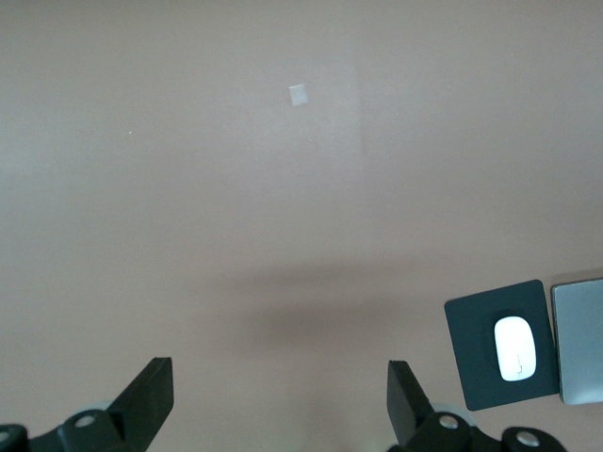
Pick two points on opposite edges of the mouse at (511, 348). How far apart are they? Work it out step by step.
Physical size ≈ 6.0 cm
Edges: (497, 351), (534, 345)
Apparent size = √((534 − 497)² + (351 − 345)²) = 37 px
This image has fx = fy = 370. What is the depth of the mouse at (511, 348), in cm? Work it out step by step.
Distance = focal length × physical size / apparent size = 370 × 6.0 / 37 = 60.0 cm
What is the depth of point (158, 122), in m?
0.583
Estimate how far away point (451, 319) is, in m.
0.603
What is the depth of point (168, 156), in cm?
58.9
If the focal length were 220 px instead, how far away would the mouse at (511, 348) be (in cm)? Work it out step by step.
Distance = focal length × physical size / apparent size = 220 × 6.0 / 37 = 35.7 cm
